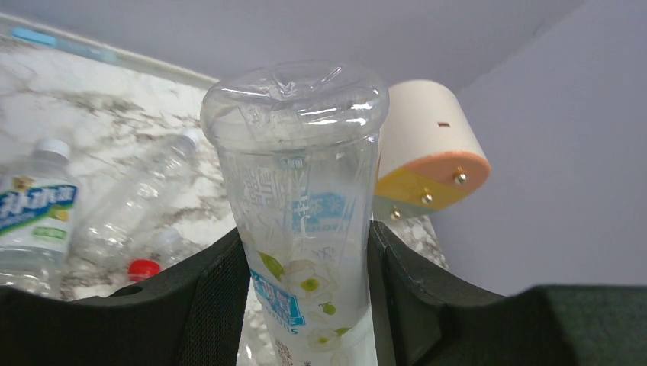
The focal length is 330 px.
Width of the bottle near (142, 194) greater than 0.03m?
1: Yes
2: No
1
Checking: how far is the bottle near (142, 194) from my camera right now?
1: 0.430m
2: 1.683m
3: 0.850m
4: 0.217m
1
